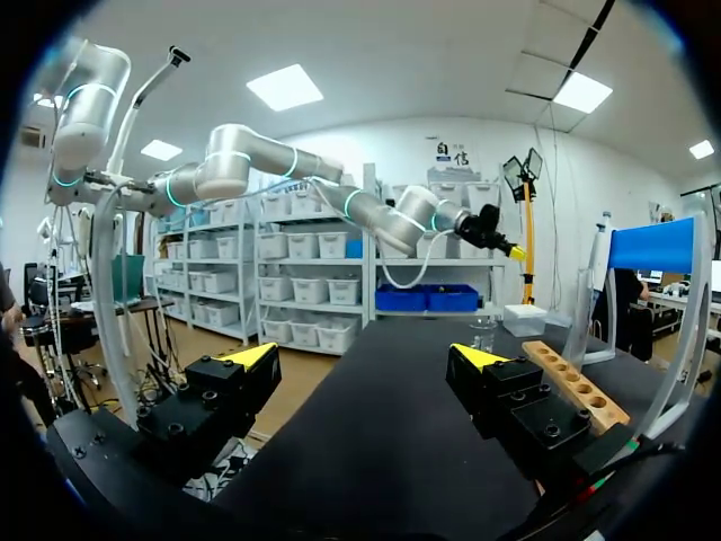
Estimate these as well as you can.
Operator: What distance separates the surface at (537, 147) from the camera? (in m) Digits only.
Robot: 2.03
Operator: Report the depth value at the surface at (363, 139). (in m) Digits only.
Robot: 2.52
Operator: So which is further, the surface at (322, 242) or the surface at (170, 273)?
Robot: surface at (170, 273)
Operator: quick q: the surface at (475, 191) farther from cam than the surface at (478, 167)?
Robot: no
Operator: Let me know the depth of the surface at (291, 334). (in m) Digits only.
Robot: 2.20
